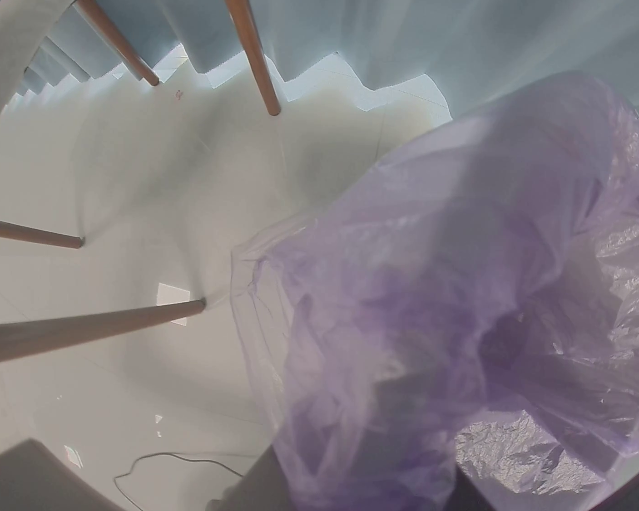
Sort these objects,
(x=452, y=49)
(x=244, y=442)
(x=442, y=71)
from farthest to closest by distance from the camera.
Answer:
(x=244, y=442) → (x=442, y=71) → (x=452, y=49)

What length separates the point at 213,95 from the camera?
0.434 m

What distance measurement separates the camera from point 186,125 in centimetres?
43.5

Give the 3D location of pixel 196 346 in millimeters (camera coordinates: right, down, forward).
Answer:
(-250, 179, 434)

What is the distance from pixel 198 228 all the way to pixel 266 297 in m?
0.188

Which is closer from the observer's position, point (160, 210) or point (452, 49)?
point (452, 49)

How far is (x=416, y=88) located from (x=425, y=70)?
6.2 cm

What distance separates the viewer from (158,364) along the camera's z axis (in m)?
0.431

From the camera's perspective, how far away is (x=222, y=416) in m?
0.429

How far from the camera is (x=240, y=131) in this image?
0.436 metres

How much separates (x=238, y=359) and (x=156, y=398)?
0.244 metres

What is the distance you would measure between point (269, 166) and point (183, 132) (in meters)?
0.214

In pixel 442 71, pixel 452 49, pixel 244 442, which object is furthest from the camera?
pixel 244 442

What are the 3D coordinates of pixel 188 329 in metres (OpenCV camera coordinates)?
(-0.265, 0.145, 0.435)

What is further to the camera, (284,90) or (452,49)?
(284,90)

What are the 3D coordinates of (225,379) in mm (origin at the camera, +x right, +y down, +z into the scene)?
(-195, 248, 432)

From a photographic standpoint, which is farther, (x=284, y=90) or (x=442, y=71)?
(x=284, y=90)

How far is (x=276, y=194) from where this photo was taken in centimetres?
43.6

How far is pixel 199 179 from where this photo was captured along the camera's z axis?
0.437 m

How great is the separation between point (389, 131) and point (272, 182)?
0.259 m

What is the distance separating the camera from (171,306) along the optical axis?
1.080 ft

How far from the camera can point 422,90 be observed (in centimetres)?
43.1

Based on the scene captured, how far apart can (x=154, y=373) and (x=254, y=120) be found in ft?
1.879
